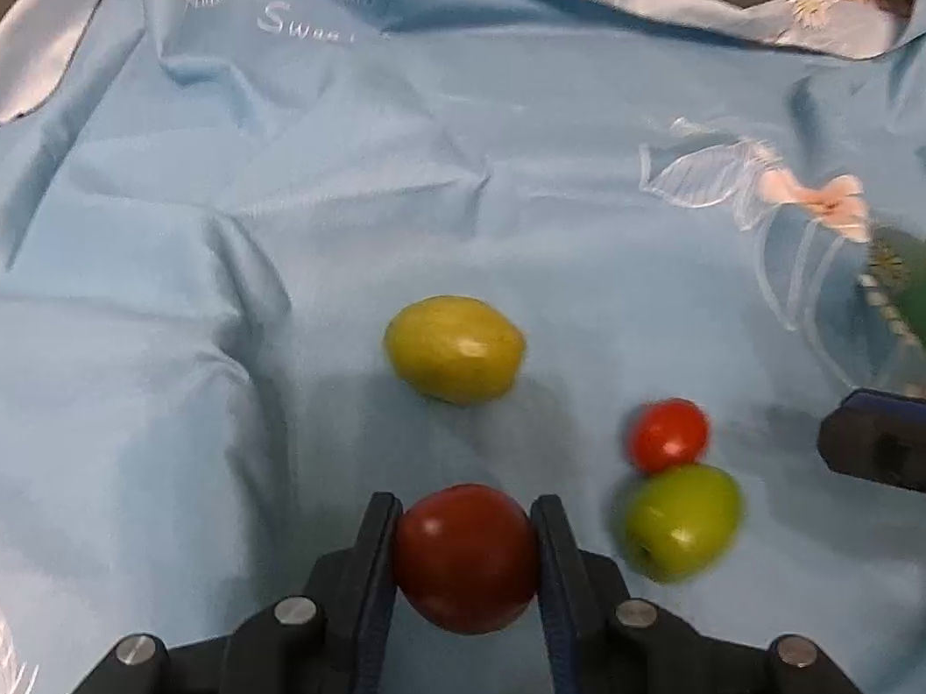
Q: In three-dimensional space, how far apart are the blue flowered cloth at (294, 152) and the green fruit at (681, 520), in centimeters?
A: 21.7 centimeters.
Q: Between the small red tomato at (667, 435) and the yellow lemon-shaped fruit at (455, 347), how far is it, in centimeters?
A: 7.3 centimeters.
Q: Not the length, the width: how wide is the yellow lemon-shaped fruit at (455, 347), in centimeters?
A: 4.5 centimeters.
